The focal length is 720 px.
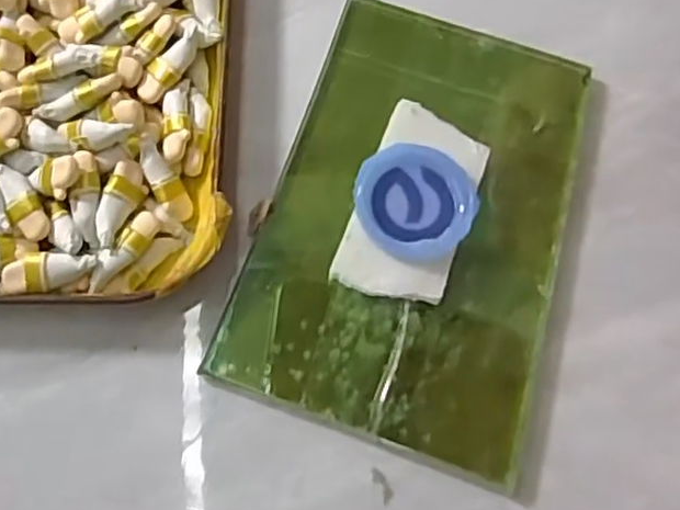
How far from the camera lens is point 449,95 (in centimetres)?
18.3

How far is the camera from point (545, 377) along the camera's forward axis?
0.174 meters

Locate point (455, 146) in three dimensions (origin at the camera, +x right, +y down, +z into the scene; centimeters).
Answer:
(2.7, -2.7, 17.8)

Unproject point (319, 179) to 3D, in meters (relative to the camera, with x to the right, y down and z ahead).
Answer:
(-0.006, -0.020, 0.179)

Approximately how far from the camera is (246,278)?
17.2cm

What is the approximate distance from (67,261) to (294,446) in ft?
0.213

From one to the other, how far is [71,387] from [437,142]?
105 millimetres

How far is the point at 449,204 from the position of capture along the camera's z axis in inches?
6.85

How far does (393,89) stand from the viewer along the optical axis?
0.183 metres

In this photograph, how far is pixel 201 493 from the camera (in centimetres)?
16.4

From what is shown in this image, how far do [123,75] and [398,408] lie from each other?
0.329 feet

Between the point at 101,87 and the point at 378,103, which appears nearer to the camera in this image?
the point at 101,87

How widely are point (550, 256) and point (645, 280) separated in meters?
0.022

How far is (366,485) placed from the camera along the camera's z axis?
0.547 feet

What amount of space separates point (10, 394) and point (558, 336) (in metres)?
0.126

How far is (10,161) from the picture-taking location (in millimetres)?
163

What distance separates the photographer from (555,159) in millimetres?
180

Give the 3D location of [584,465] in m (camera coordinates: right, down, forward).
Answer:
(0.049, 0.042, 0.171)

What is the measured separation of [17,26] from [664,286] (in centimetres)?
16.6
